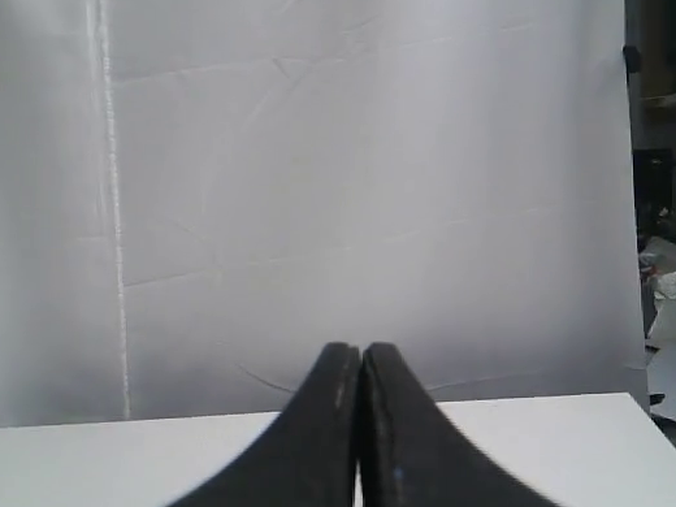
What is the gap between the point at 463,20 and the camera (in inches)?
29.34

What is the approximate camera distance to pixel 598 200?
0.772m

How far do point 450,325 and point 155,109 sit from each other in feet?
1.476

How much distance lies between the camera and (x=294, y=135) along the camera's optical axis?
2.549 ft

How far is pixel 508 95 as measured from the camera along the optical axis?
76.0 centimetres

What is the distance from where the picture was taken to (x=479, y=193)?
78.2 centimetres

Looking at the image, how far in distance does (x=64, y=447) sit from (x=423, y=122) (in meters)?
0.548

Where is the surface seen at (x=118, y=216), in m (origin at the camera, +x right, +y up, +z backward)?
(-0.271, 0.046, -0.803)

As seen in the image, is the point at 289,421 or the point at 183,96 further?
the point at 183,96

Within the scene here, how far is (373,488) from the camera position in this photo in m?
0.087

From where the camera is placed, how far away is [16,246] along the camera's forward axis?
31.93 inches

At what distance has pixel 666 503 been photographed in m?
0.520

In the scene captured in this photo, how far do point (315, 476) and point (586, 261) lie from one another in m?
0.777

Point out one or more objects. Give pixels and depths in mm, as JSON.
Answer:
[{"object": "white backdrop", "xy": [326, 151], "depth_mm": 779}]

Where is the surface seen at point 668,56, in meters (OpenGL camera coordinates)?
(2.141, 1.275, -4.120)

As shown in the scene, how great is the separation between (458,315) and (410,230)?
4.90 inches

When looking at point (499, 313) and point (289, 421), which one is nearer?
point (289, 421)

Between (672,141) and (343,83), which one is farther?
(672,141)
